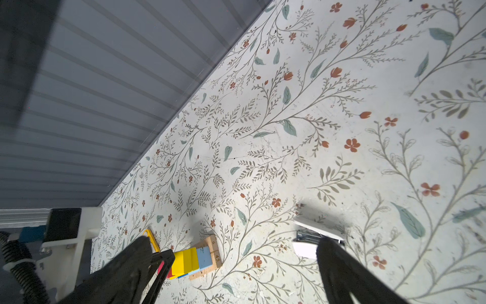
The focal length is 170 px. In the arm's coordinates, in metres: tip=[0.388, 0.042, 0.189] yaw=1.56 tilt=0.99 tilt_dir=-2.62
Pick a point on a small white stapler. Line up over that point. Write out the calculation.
Small white stapler: at (306, 241)
Spot straight below the gripper: (307, 227)
Gap right in the image ≈ -0.006 m
Gap up in the image ≈ -0.015 m
Image right, in the arm's axes = (cos(yaw), sin(yaw)) = (cos(1.56), sin(1.56)) = (0.011, 1.000)
Image up, in the arm's axes = (-sin(yaw), cos(yaw)) = (-1.000, 0.011)
Move = gap right * image right + gap up * image up = -0.006 * (0.011, 1.000) + (-0.015) * (-1.000, 0.011) = (0.015, -0.006) m
Goal = tip + move = (0.388, 0.042) + (0.015, -0.006) = (0.403, 0.036) m
Distance to move = sqrt(0.015^2 + (-0.006)^2) = 0.016 m
Lined up before moving (within 0.02 m)? 0.016 < 0.02, so yes
